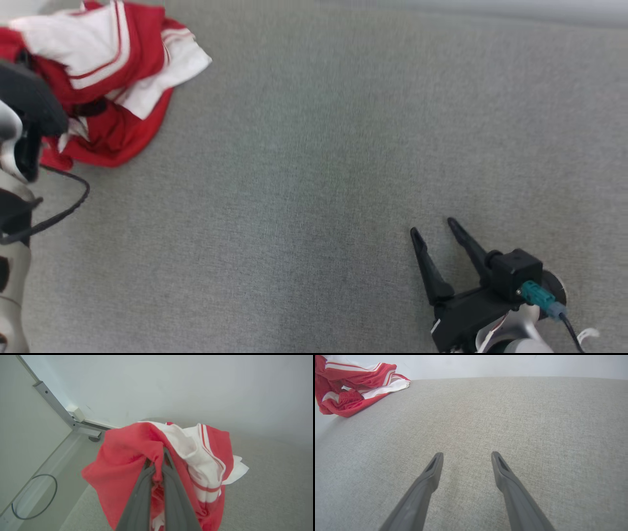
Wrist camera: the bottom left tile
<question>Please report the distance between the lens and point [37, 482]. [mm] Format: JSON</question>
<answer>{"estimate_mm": 643}</answer>
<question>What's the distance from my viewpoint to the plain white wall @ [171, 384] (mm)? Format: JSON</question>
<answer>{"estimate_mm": 404}</answer>
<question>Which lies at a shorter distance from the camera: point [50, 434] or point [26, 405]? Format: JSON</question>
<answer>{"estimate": "point [26, 405]"}</answer>
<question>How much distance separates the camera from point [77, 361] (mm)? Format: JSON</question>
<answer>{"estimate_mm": 460}</answer>
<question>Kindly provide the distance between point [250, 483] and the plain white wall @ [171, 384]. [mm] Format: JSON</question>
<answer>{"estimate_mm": 365}</answer>
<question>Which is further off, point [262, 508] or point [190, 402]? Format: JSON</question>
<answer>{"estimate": "point [190, 402]"}</answer>
